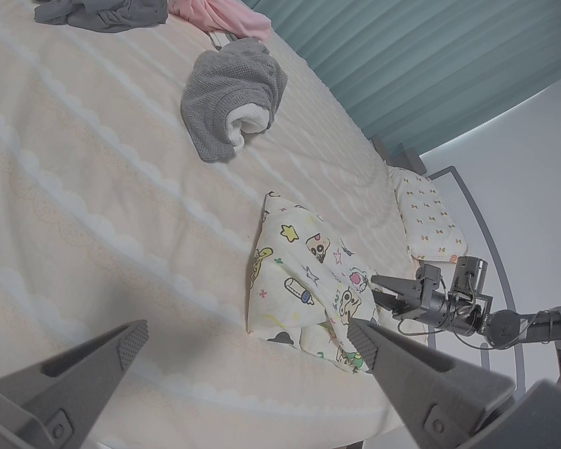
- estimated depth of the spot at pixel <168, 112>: 22.2 centimeters
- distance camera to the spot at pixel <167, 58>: 25.1 centimeters
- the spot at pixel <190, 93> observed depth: 22.7 centimeters
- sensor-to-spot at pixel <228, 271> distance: 21.4 centimeters
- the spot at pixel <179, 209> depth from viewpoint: 19.5 centimeters
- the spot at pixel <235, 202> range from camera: 25.8 centimeters
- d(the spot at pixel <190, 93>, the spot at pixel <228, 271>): 22.3 centimeters
